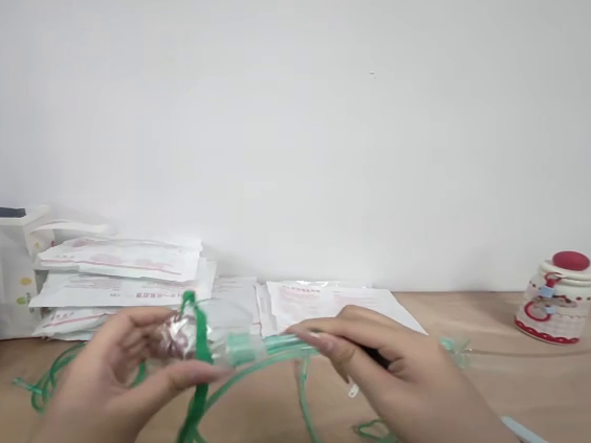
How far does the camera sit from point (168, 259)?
515mm

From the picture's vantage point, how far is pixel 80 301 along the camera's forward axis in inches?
17.48

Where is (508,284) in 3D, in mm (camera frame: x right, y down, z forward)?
(413, 157, 776)

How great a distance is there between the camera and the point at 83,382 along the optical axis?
0.541 ft

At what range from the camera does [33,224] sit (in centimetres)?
43.2

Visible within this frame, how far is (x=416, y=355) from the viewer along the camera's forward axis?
0.198 m

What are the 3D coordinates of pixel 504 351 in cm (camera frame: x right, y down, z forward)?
(30.4, 25.3, 60.0)

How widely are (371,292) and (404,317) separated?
0.081 metres

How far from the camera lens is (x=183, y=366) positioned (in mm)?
177

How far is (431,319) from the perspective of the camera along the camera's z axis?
661 millimetres

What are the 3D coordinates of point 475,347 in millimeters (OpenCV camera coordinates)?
(264, 250, 601)

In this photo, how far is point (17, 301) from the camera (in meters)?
0.456

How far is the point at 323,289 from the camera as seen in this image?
68.3 centimetres
